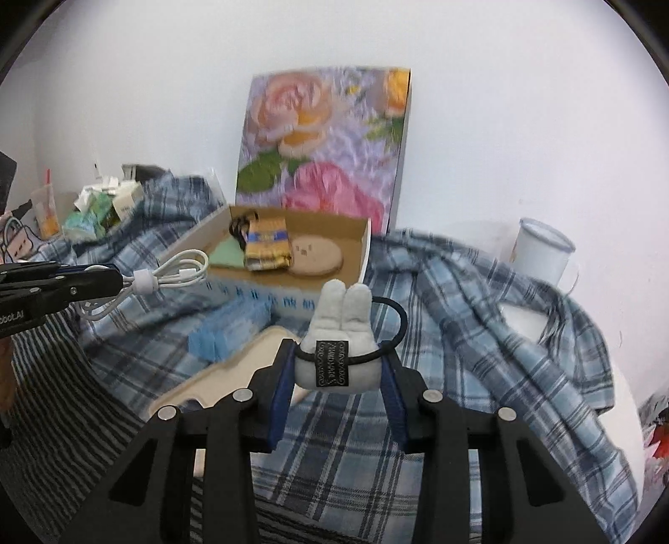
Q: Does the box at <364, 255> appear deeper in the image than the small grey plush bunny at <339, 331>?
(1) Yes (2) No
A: (1)
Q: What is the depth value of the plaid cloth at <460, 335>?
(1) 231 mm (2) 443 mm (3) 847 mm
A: (1)
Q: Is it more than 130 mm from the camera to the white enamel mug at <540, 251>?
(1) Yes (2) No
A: (1)
